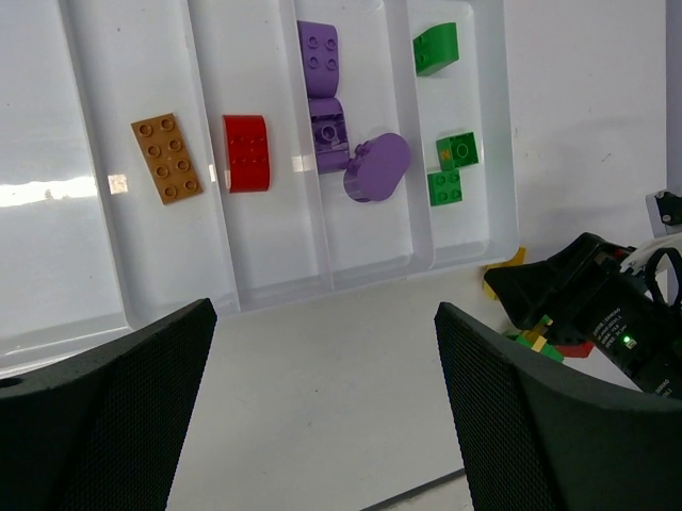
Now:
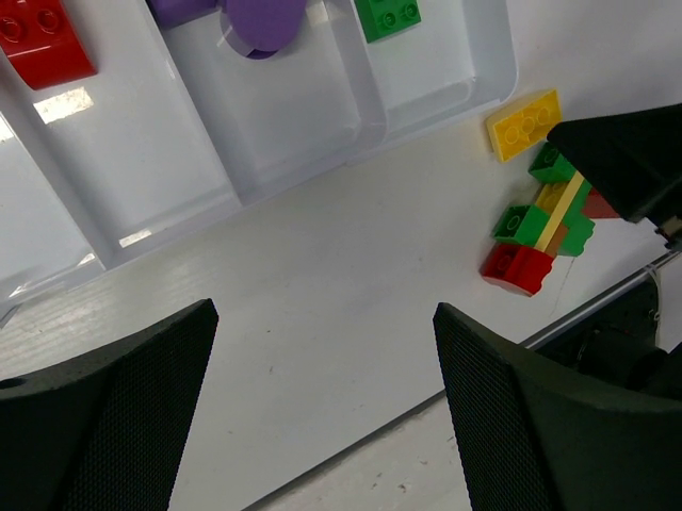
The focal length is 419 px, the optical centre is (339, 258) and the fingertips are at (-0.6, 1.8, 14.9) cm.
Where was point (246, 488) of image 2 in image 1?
out of view
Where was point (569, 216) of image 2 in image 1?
[546, 348]
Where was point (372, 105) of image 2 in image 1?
[425, 244]
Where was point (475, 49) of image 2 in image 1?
[492, 223]
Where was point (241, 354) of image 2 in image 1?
[292, 406]
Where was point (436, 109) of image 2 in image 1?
[462, 255]
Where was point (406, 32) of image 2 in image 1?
[452, 205]
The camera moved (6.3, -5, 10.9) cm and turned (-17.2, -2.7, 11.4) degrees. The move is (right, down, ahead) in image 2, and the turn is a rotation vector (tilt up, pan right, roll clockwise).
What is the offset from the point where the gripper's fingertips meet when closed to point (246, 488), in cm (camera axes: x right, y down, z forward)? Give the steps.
In image 1: out of view, so can't triangulate
Estimated depth ≈ 34.1 cm
Right of the camera ≈ -7.7 cm
Down from the camera ≈ 19.0 cm
Offset = (right, down, depth) - fingertips = (-7.7, 19.0, 34.1) - (-0.6, 1.8, 14.9) = (-7.1, 17.2, 19.2) cm
Is that point where the fingertips would close? no
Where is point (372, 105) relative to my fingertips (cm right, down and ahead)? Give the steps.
In image 1: (425, 244)
Lens distortion: small
Without the rotation = (425, 244) rotated by (17.2, 2.7, -11.4) degrees = (434, 92)
Shift in x = 434 - 372 = 62 px
Pixels from centre = 434 - 339 = 95 px
Depth = (focal length * move right - pixels from centre * move ahead) / shift = (419 * 6.3 - 95 * 10.9) / 62 = (2639.7 - 1035.5) / 62 = 1604.2 / 62 = 25.9 cm
Right of the camera = (x - centre x) * depth / focal length = (372 - 339) * 25.9 / 419 = 2.0 cm
Down from the camera = (y - centre y) * depth / focal length = (105 - 258) * 25.9 / 419 = -9.5 cm
Offset = (right, down, depth) - fingertips = (2.0, -9.5, 25.9) - (-0.6, 1.8, 14.9) = (2.6, -11.3, 11.0) cm
Is that point where the fingertips would close? no
